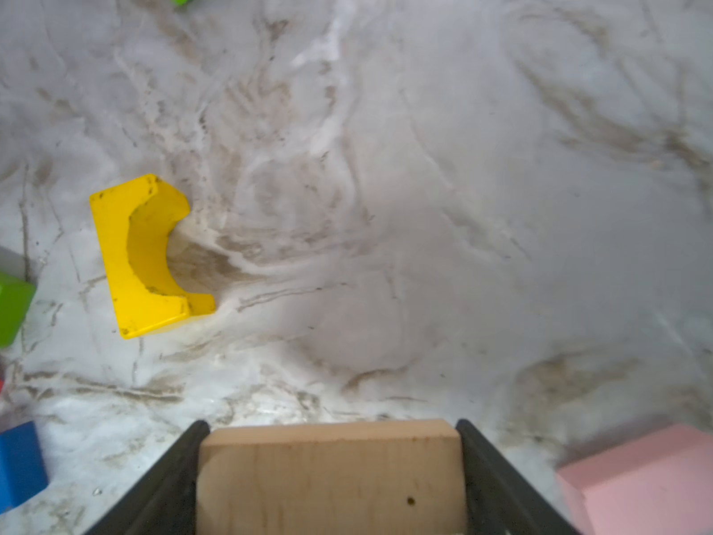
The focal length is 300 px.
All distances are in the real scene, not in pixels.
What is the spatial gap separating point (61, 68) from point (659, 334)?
1.062 ft

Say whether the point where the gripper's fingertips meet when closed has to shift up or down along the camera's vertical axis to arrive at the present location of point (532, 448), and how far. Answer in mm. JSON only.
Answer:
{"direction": "down", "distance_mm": 27}

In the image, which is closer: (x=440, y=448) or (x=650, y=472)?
(x=440, y=448)

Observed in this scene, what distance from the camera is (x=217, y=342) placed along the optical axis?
139 mm

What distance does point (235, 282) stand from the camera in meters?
0.142

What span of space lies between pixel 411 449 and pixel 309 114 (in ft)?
0.470

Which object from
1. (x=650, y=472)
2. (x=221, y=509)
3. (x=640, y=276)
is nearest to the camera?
(x=221, y=509)

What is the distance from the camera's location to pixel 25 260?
0.137m

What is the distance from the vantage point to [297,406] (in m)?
0.139

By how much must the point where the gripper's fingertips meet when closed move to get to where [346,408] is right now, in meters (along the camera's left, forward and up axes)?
(-0.004, 0.046, -0.011)

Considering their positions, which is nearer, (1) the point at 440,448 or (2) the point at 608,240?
(1) the point at 440,448

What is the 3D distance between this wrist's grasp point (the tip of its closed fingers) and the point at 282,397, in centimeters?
5.2

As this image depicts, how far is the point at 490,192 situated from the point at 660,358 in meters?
0.104

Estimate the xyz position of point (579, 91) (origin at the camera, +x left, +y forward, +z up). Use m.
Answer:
(-0.111, 0.160, 0.083)

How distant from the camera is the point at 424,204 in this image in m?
0.151

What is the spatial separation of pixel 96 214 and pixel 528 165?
0.644 feet

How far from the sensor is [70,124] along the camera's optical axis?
5.68 inches

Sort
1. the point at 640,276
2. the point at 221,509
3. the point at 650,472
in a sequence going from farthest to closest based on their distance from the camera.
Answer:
the point at 640,276 → the point at 650,472 → the point at 221,509

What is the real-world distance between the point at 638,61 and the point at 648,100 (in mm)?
20

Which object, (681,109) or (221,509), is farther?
(681,109)

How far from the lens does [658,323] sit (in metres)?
0.152

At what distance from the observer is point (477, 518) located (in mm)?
83

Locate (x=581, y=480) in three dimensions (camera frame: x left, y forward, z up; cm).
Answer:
(-9.2, 13.3, -8.2)

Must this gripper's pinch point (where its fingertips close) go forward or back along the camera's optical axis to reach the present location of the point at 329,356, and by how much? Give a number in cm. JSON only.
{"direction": "forward", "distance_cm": 4.7}

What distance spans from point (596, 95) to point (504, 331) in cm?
12.1

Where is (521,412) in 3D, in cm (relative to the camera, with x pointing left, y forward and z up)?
(-7.5, 14.4, -6.2)

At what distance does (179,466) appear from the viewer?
0.071 m
